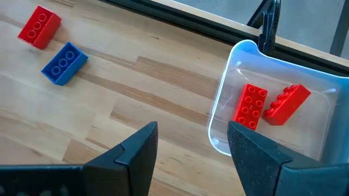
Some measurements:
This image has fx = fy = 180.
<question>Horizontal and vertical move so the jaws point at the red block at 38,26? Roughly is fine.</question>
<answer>24 cm left and 6 cm up</answer>
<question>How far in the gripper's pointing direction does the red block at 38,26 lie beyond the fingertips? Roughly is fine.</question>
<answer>About 22 cm</answer>
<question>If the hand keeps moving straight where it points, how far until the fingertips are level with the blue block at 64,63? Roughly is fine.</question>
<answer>About 19 cm</answer>
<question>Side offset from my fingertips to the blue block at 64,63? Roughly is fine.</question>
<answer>19 cm left</answer>
